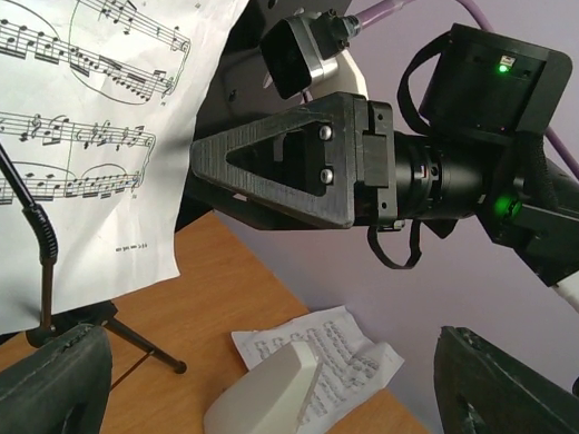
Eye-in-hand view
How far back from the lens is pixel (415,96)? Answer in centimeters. Pixel (415,96) appears at a camera distance of 76.9 cm.
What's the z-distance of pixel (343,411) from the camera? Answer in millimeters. In this image, the depth of pixel (343,411) is roughly 764 mm.
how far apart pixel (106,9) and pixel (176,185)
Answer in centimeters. The distance separating pixel (106,9) and pixel (176,185) is roughly 10.4 cm.
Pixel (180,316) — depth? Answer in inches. The camera is separated from pixel (180,316) by 29.7 in.
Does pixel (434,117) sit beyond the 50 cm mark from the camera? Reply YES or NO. NO
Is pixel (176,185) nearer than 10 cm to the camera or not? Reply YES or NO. NO
